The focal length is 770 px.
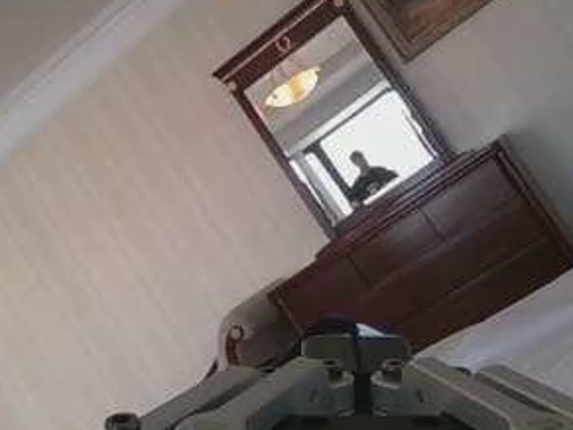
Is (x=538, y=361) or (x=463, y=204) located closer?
(x=538, y=361)

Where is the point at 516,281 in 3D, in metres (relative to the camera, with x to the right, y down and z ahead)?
(0.890, 0.253, 2.968)

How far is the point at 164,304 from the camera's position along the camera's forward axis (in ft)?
13.187

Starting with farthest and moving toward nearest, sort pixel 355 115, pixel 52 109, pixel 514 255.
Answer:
pixel 52 109, pixel 355 115, pixel 514 255

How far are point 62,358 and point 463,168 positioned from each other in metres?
2.490

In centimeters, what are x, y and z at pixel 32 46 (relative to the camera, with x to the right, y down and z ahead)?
(-121.2, -80.9, 368.8)

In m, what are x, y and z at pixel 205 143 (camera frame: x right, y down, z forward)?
(-0.395, -0.358, 3.813)

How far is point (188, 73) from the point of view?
378.8 centimetres

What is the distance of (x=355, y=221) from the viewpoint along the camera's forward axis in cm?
357.0

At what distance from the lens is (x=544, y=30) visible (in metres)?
3.235

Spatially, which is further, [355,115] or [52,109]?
[52,109]

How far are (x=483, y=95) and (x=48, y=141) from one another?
2250 mm

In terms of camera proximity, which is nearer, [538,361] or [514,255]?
[538,361]

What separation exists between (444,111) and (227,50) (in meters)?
1.082

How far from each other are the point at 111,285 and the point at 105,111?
0.905 m

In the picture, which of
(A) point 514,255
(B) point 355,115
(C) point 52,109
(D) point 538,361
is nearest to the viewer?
(D) point 538,361

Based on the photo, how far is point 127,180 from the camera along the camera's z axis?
398.0 cm

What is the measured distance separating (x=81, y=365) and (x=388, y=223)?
204.2 centimetres

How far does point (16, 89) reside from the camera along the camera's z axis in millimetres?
3988

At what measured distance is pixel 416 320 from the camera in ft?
10.210

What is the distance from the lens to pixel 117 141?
396.7 centimetres

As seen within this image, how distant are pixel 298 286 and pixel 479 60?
1.267 metres

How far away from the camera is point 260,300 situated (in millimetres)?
3280
